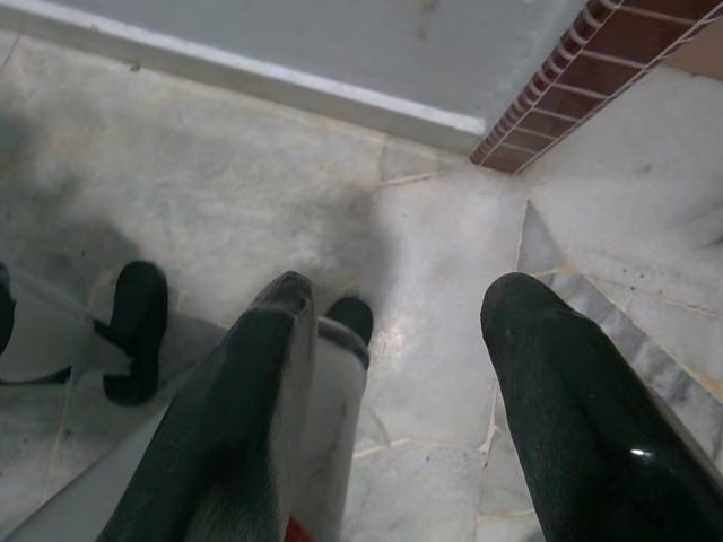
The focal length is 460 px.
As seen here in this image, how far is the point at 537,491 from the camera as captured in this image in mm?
76

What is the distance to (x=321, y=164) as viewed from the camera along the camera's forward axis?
62.4cm

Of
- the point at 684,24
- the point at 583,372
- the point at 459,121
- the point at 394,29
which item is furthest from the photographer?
the point at 459,121

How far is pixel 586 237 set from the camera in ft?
2.026

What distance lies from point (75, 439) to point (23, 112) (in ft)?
1.490

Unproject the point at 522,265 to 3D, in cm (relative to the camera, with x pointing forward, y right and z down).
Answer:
(61.9, 22.0, 0.2)

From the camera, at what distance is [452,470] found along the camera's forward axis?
61.2 centimetres

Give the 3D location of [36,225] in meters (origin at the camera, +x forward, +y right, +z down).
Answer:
(0.632, -0.445, -0.054)

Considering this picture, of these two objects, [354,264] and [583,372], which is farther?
[354,264]

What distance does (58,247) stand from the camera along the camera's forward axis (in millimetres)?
629

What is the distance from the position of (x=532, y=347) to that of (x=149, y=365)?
62.7 cm

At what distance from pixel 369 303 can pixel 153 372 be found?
0.305m

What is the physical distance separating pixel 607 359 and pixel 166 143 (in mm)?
662

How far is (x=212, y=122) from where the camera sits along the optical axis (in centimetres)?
62.7

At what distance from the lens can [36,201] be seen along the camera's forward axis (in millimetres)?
633

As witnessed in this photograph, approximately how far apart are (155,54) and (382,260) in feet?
1.281

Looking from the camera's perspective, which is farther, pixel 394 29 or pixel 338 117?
pixel 338 117

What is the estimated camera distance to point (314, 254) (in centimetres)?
62.3

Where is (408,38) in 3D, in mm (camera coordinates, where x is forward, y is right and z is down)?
(416, 45, -206)

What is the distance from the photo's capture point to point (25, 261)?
63.0 centimetres

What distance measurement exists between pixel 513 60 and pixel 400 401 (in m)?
0.431

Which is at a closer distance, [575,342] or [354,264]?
[575,342]

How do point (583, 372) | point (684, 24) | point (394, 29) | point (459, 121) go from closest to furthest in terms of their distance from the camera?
point (583, 372) < point (684, 24) < point (394, 29) < point (459, 121)
